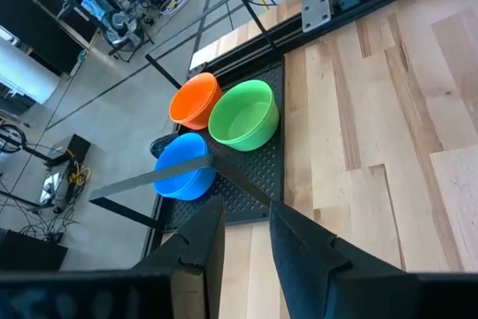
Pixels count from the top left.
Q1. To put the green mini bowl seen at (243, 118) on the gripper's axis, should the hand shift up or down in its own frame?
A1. Move the gripper down.

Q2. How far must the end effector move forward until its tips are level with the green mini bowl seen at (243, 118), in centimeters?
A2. Something like 40.8cm.

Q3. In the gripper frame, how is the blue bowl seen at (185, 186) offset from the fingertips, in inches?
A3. Shift 2.7in to the left, 5.3in down and 12.4in forward.

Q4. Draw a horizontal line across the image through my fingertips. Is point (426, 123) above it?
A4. Yes.

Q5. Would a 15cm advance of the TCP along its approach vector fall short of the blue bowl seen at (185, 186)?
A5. yes

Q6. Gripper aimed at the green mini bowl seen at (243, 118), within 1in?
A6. no

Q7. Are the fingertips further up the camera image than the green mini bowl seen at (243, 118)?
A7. No.

